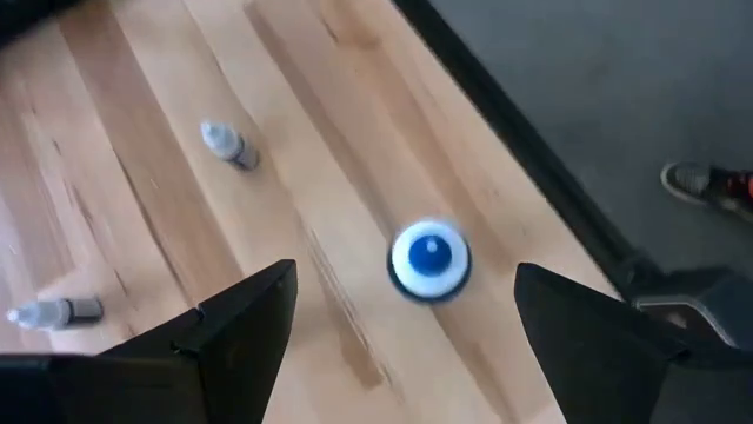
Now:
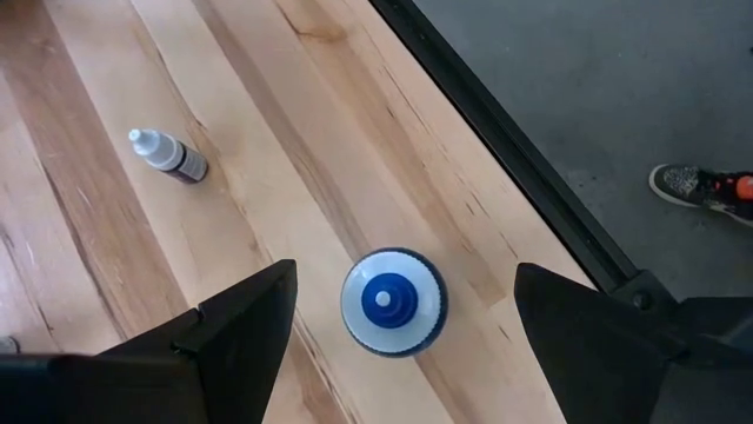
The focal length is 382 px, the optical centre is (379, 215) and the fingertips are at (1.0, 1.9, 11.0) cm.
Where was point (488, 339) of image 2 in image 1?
[503, 304]
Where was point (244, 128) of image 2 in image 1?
[290, 124]
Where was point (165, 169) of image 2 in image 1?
[227, 158]
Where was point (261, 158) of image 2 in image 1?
[305, 150]
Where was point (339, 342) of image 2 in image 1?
[372, 303]
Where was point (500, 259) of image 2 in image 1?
[513, 238]
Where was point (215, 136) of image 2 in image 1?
[266, 130]
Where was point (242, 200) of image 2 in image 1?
[289, 186]
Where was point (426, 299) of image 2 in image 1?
[454, 263]
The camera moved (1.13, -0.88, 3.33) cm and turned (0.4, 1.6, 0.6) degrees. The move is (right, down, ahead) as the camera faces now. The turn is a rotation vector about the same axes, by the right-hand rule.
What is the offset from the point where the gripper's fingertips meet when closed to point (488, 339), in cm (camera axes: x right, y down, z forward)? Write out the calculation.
Match in image 1: (503, 304)
Lens distortion: small
With the camera's turn undone = (503, 304) rotated by (-0.4, -1.6, -0.6) degrees = (492, 305)
Shift in y = 305 - 339 = -34 px
Pixels from centre = 305 - 215 = 90 px
Depth = (focal length * move down - pixels from centre * move ahead) / shift = (382 * (-0.88) - 90 * 3.33) / (-34) = (-336.16 - 299.7) / (-34) = -635.86 / (-34) = 18.7 cm
Right of the camera = (x - centre x) * depth / focal length = (488 - 379) * 18.7 / 382 = 5.3 cm
Down from the camera = (y - centre y) * depth / focal length = (339 - 215) * 18.7 / 382 = 6.1 cm
Offset = (right, down, depth) - fingertips = (5.3, 6.1, 18.7) - (1.0, 1.9, 11.0) = (4.3, 4.2, 7.7) cm
Between the fingers? no
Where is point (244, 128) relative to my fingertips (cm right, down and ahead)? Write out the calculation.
Match in image 1: (290, 124)
Lens distortion: small
With the camera's turn undone = (290, 124) rotated by (-0.4, -1.6, -0.6) degrees = (278, 127)
Shift in x = 278 - 244 = 34 px
Pixels from centre = 278 - 379 = -101 px
Depth = (focal length * move right - pixels from centre * move ahead) / shift = (382 * 1.13 - (-101) * 3.33) / 34 = (431.66 - (-336.33)) / 34 = 767.99 / 34 = 22.6 cm
Right of the camera = (x - centre x) * depth / focal length = (244 - 379) * 22.6 / 382 = -8.0 cm
Down from the camera = (y - centre y) * depth / focal length = (128 - 215) * 22.6 / 382 = -5.1 cm
Offset = (right, down, depth) - fingertips = (-8.0, -5.1, 22.6) - (1.0, 1.9, 11.0) = (-9.0, -7.0, 11.6) cm
Between the fingers? no
